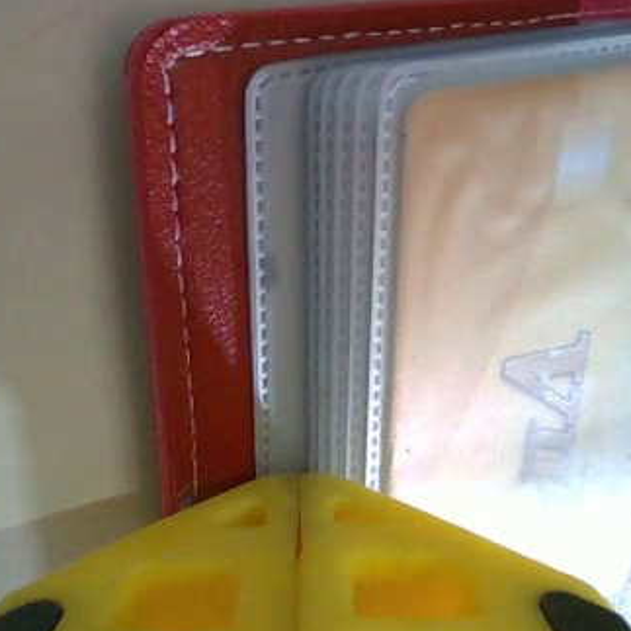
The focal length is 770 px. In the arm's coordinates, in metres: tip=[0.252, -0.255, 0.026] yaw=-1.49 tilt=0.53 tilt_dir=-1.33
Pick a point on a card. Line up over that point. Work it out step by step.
Card: at (542, 329)
Spot straight below the gripper: (271, 479)
Error right in the image ≈ 0.032 m
Error up in the image ≈ 0.020 m
Image right, in the arm's axes = (cos(yaw), sin(yaw)) = (cos(-1.49), sin(-1.49)) = (0.081, -0.997)
Image up, in the arm's axes = (-sin(yaw), cos(yaw)) = (0.997, 0.081)
Move = error right · image right + error up · image up = 0.032 · (0.081, -0.997) + 0.020 · (0.997, 0.081) = (0.023, -0.030) m
Goal = tip + move = (0.252, -0.255) + (0.023, -0.030) = (0.275, -0.285) m
Distance to move = √(0.023² + (-0.030)²) = 0.038 m
Lined up to begin with (within 0.02 m)? 0.038 ≥ 0.02, so no
